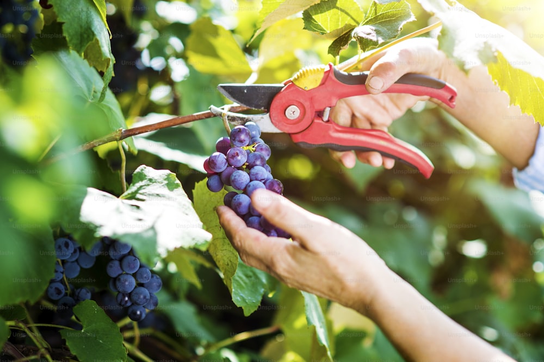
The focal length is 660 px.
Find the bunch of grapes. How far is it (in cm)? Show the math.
Pixel: (243, 174)
Opposite edges: (231, 130), (267, 235)
Apparent size = √((267 − 231)² + (235 − 130)²) = 111 px
True size ≈ 8.8 cm
Distance from the camera = focal length × true size ÷ apparent size = 660 × 8.8 ÷ 111 = 52.3 cm
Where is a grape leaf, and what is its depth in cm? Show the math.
Pixel: (139, 216)
Opposite edges: (67, 213), (199, 220)
Apparent size = √((199 − 67)² + (220 − 213)²) = 132 px
True size ≈ 9.5 cm
Distance from the camera = focal length × true size ÷ apparent size = 660 × 9.5 ÷ 132 = 47.5 cm
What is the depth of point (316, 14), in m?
0.588
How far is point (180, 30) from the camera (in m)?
0.791
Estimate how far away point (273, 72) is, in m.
0.815
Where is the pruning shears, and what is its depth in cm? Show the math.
Pixel: (314, 111)
Opposite edges: (212, 106), (453, 106)
Apparent size = 453 − 212 = 241 px
True size ≈ 21.7 cm
Distance from the camera = focal length × true size ÷ apparent size = 660 × 21.7 ÷ 241 = 59.4 cm
